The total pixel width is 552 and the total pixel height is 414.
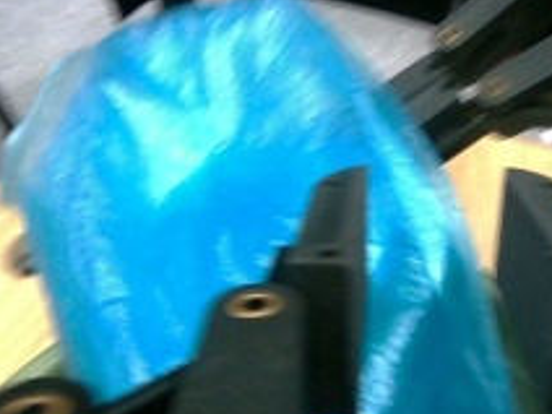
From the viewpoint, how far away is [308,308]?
0.07m

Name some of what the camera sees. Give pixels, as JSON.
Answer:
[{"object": "bag", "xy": [222, 209]}]

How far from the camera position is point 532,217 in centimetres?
8.2

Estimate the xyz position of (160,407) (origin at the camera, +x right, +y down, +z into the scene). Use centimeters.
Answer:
(-1.3, 2.3, 6.8)

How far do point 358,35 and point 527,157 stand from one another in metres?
1.18

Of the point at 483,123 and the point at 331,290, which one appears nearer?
the point at 331,290

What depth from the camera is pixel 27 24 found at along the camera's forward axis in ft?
6.08

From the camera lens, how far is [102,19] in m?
1.83

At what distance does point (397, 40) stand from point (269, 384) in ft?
5.10

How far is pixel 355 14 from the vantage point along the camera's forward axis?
1.61 m

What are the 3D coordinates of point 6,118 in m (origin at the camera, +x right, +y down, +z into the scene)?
(-0.464, -0.157, 1.097)

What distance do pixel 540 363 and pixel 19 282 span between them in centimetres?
42.8

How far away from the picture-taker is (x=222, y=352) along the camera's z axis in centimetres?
6.4

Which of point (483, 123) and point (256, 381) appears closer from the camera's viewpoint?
point (256, 381)

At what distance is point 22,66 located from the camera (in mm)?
1713

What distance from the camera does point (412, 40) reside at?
148.9 centimetres

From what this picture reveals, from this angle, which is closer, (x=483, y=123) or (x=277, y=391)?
(x=277, y=391)

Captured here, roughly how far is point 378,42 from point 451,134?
145.1 cm
